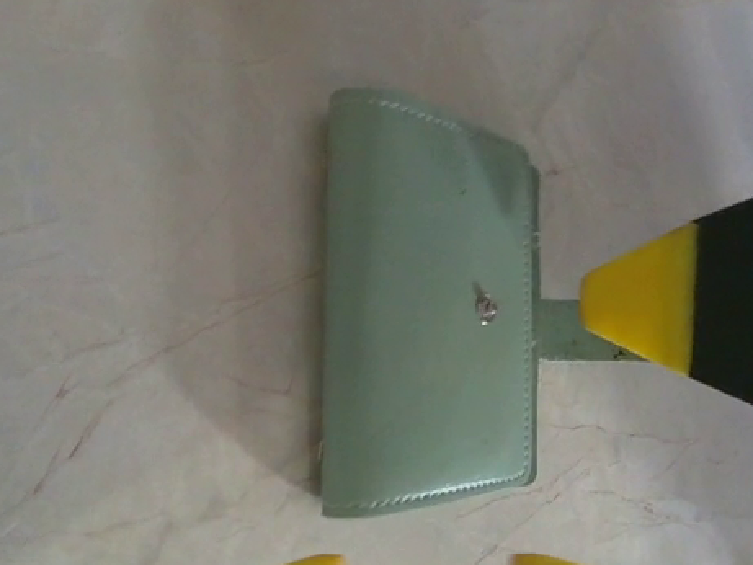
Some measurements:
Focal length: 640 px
In this picture, how far from the camera is the sage-green wallet?
(a) 171 mm
(b) 692 mm
(c) 344 mm
(d) 1395 mm
Answer: (a)
Figure out the length of the sage-green wallet.
(a) 52 mm
(b) 36 mm
(c) 74 mm
(d) 105 mm
Answer: (d)
